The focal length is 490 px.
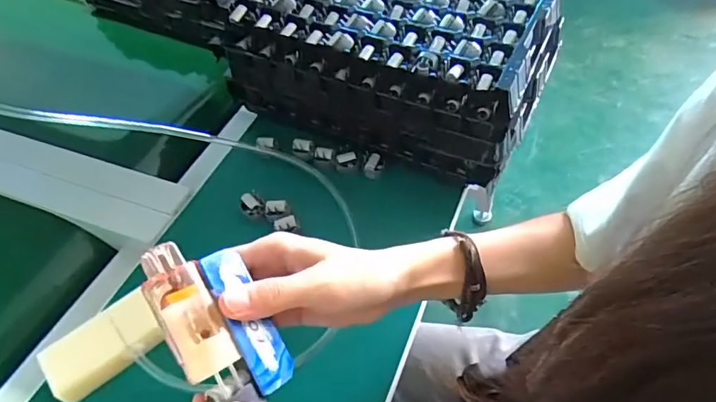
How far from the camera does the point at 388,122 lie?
21.25 inches

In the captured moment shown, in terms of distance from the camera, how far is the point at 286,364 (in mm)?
270

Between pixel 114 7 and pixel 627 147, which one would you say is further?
pixel 627 147

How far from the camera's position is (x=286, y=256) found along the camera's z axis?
29.3 cm

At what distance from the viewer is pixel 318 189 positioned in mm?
578

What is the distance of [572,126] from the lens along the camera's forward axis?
62.17 inches

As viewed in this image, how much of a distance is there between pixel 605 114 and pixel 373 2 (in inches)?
52.76

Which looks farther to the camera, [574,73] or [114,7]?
[574,73]

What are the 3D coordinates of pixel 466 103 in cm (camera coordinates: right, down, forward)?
(10.9, -9.6, 47.0)

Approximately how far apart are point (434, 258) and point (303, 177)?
285 millimetres

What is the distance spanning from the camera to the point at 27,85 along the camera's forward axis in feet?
2.767

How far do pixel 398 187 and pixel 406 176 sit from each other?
0.050 feet

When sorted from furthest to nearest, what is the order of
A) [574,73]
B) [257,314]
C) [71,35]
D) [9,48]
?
[574,73] → [71,35] → [9,48] → [257,314]

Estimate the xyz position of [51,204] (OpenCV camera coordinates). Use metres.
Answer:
(-0.348, 0.003, 0.603)

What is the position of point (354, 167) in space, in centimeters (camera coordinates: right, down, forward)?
(-0.1, -4.0, 58.6)

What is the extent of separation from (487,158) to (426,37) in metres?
0.142

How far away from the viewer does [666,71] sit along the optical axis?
165.0 centimetres

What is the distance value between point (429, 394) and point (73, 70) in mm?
726

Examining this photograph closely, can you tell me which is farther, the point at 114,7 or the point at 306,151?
the point at 114,7

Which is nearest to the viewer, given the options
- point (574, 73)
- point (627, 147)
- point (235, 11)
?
point (235, 11)

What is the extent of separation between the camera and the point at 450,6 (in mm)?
527

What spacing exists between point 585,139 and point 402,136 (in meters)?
1.218

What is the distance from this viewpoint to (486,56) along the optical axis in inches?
18.49
